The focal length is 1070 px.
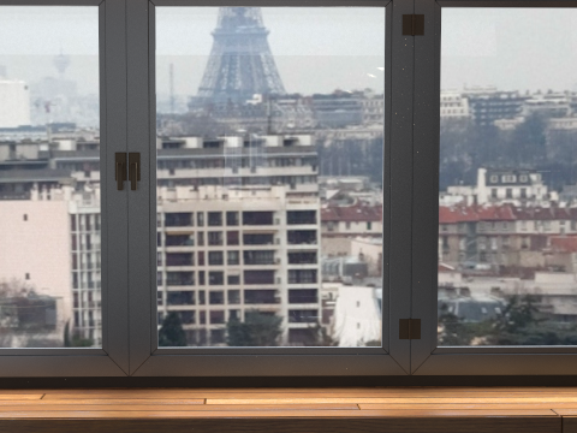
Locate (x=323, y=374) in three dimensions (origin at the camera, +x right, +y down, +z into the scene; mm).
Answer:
(121, 542, 3638)

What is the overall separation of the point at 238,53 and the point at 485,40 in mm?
834

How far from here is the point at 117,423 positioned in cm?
315

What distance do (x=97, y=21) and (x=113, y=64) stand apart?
156 mm

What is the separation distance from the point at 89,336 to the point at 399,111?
1.30 metres

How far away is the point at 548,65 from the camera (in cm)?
366

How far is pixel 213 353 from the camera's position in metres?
3.63

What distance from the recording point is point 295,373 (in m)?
3.63

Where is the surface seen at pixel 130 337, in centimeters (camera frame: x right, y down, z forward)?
(-54, 41, 359)

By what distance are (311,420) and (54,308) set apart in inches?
39.6

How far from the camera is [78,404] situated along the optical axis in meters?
3.33

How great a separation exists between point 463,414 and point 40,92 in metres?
1.73

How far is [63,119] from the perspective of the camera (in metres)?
3.58

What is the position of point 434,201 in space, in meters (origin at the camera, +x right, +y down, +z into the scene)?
(0.50, -0.05, 3.65)

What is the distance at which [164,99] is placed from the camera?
3.59m

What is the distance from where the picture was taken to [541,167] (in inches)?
145

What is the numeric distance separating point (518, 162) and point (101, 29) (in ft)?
4.85

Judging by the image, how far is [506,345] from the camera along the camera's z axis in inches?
145
